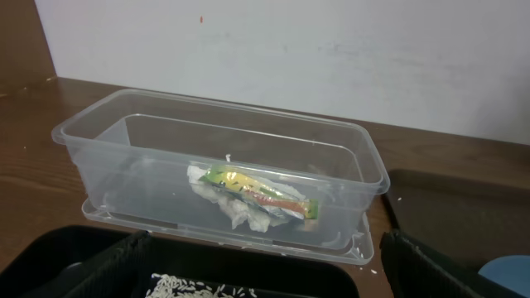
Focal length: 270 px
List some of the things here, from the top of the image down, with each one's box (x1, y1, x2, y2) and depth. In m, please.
- clear plastic container: [52, 89, 389, 264]; 0.248 m
- crumpled white tissue: [187, 166, 305, 233]; 0.286 m
- brown tray: [383, 171, 530, 270]; 0.360 m
- black tray: [0, 226, 359, 298]; 0.231 m
- blue plate: [479, 256, 530, 298]; 0.254 m

